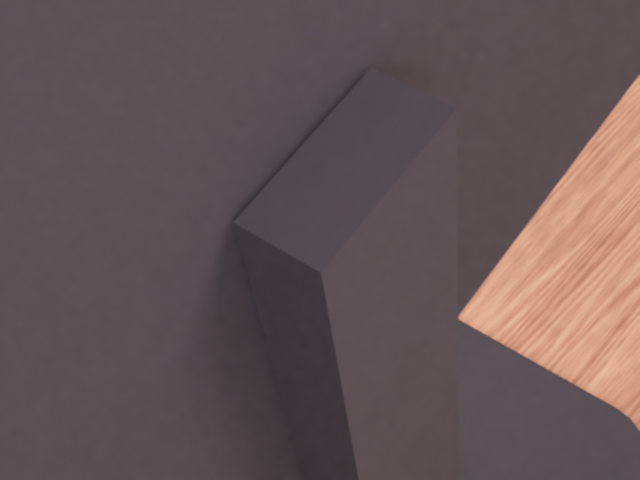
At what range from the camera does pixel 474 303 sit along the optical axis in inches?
22.84

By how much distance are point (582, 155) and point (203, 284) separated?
1.253 feet

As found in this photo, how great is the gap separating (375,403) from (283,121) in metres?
0.10

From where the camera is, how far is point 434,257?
0.33 metres

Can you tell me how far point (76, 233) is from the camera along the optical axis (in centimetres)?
22.9

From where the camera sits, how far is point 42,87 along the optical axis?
202 millimetres

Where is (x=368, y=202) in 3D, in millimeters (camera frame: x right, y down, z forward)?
(11, -9, 275)

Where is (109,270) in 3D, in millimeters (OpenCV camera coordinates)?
(-43, 6, 245)

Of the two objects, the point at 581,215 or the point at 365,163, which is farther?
the point at 581,215

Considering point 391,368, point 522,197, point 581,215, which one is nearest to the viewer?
point 391,368

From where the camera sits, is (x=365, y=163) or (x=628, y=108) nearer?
(x=365, y=163)

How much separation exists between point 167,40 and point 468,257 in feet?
0.78

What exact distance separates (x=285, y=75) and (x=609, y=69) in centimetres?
24.8

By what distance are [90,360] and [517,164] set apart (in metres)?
0.23

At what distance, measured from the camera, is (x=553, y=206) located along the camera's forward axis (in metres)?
0.61

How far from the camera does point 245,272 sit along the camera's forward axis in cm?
29.6

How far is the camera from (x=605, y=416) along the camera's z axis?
0.53 metres

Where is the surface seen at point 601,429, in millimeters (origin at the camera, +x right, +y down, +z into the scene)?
(123, 83, 527)

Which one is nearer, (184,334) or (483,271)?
(184,334)

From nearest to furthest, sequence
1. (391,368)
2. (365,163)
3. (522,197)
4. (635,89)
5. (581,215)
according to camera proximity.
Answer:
(365,163)
(391,368)
(522,197)
(581,215)
(635,89)

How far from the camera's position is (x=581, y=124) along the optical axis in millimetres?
484

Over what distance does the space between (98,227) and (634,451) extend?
350 millimetres

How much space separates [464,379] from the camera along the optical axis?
1.795 ft
